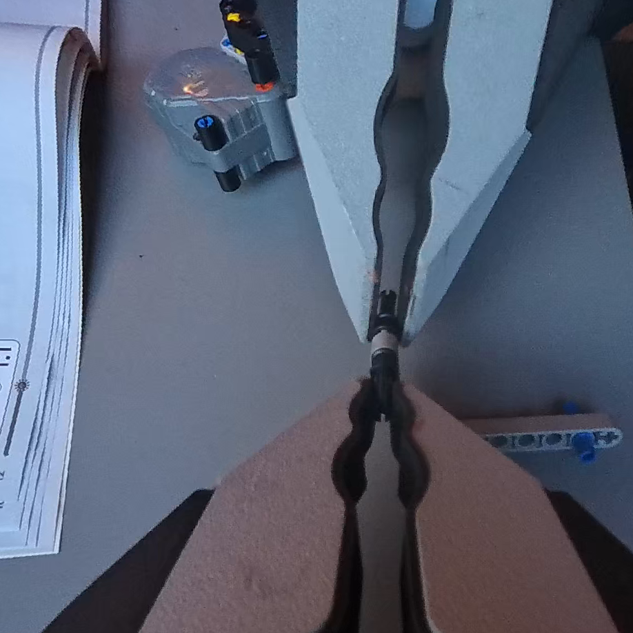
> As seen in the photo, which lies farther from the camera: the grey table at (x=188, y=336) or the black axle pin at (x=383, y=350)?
The grey table.
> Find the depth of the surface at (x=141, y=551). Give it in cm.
8.1 cm.
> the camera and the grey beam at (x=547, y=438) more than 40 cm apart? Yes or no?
No.
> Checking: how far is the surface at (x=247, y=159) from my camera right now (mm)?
224 mm.
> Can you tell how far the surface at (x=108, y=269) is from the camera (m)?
0.208 m.
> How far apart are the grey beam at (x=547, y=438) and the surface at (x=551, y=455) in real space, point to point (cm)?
1.0 cm.
